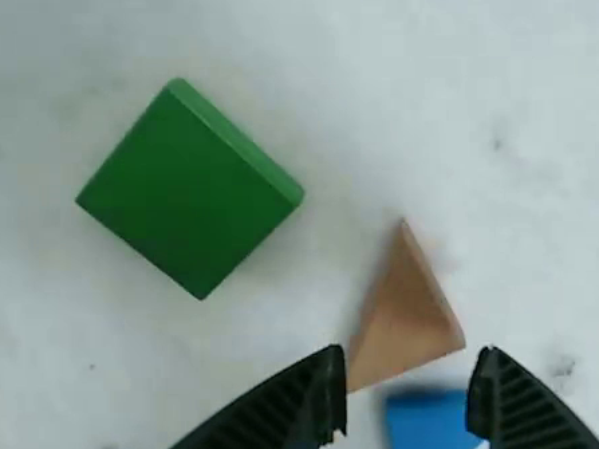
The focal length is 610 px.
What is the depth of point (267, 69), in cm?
12.4
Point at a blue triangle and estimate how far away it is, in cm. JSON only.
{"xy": [430, 438], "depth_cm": 16.0}
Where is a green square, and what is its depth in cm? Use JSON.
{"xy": [189, 190], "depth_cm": 12.6}
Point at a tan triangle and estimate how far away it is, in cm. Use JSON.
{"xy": [409, 327], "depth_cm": 14.6}
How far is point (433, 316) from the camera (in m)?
0.14
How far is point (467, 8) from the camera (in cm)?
11.6
